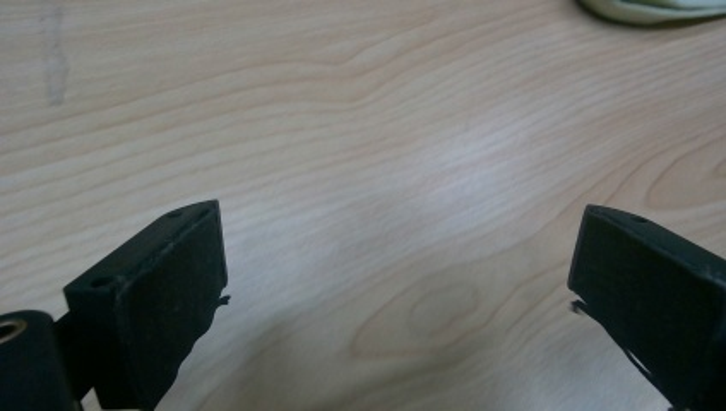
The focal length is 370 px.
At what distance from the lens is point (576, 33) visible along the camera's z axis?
0.651 ft

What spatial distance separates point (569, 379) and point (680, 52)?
0.620 feet

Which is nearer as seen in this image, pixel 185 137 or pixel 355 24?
pixel 185 137

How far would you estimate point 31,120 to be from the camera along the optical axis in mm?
150

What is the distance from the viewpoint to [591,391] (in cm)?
10.9

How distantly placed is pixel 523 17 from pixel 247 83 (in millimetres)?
153

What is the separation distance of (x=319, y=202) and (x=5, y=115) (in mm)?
135

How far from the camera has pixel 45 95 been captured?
157 millimetres

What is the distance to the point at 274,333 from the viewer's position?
0.113 meters

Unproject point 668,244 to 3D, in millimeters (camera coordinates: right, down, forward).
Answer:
(58, 7, 70)

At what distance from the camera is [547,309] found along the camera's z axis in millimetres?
120

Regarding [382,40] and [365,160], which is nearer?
[365,160]

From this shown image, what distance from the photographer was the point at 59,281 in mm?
118

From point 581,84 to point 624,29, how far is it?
0.198 feet

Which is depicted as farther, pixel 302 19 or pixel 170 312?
pixel 302 19

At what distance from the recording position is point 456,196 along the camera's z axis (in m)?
0.141

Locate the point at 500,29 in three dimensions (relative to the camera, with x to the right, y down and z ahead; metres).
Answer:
(0.073, -0.093, 0.196)
